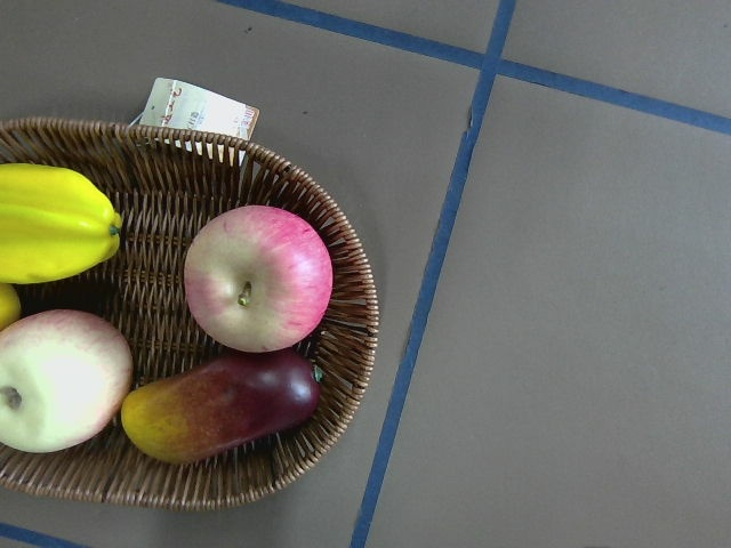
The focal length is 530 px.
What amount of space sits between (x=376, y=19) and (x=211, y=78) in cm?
11.4

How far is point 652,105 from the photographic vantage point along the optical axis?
0.34 meters

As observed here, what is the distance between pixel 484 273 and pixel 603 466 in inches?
6.11

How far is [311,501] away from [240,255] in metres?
0.20

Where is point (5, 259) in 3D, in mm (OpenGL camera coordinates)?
(-198, 7, -288)

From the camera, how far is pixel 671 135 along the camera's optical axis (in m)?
0.34

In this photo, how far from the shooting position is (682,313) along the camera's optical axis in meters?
0.35

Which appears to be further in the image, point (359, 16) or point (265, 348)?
point (359, 16)

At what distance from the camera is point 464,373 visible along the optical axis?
35.7 centimetres

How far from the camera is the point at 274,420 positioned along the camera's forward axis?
0.30 m

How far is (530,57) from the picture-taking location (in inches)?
13.37

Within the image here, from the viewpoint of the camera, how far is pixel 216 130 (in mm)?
342

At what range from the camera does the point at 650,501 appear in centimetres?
35.9

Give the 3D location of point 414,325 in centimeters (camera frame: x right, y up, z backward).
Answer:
(3.2, -3.6, -35.5)

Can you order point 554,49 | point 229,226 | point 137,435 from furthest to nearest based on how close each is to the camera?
1. point 554,49
2. point 137,435
3. point 229,226

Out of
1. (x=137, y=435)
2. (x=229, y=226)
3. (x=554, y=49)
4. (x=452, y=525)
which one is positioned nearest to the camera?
(x=229, y=226)

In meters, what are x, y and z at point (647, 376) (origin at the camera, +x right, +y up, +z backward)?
(0.187, -0.070, -0.353)

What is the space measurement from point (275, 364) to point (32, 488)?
0.571ft

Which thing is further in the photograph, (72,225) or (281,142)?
(281,142)

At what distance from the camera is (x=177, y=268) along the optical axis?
1.136 feet

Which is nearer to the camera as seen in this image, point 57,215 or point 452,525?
point 57,215

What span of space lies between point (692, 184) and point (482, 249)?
0.14m

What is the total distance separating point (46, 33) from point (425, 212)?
0.28 m
